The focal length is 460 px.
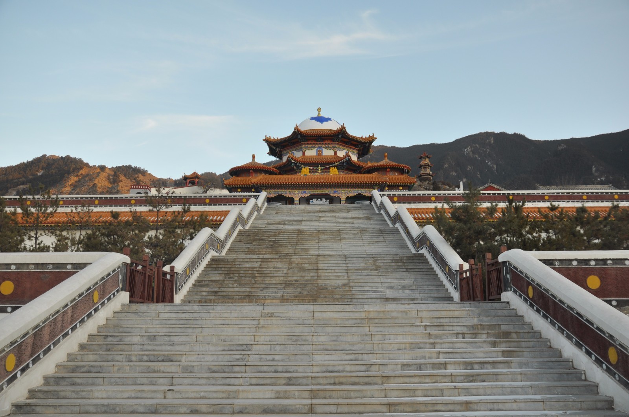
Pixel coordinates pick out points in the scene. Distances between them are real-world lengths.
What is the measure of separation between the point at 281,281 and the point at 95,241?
613 centimetres

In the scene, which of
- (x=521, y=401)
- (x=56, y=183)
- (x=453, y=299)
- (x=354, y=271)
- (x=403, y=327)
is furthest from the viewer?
(x=56, y=183)

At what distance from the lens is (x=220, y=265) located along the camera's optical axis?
1235 centimetres

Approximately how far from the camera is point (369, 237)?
1532 centimetres

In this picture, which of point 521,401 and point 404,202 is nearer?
point 521,401

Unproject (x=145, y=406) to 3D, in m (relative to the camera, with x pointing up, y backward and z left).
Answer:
(-2.35, -5.46, 2.00)

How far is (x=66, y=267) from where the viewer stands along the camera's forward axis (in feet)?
27.6

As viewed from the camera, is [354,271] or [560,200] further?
[560,200]

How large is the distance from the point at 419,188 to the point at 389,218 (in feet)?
131

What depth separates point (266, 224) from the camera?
17.8 m

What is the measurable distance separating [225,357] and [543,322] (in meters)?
4.84

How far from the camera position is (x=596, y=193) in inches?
884

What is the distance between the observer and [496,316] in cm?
786

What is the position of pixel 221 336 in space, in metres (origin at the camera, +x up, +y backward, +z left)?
(-1.99, -7.18, 1.45)

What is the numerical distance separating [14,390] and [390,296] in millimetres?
7143

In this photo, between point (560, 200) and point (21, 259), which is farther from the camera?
point (560, 200)

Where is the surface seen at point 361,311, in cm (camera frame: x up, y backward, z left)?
(-180, -804, -82)

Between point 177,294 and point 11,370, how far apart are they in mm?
4369

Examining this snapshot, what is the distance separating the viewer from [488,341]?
6.90 meters

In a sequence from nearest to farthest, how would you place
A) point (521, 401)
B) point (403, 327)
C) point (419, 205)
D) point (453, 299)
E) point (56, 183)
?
point (521, 401), point (403, 327), point (453, 299), point (419, 205), point (56, 183)

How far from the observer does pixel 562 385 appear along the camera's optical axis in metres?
5.83

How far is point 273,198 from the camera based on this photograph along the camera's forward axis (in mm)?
29281

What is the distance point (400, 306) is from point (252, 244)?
7329 mm
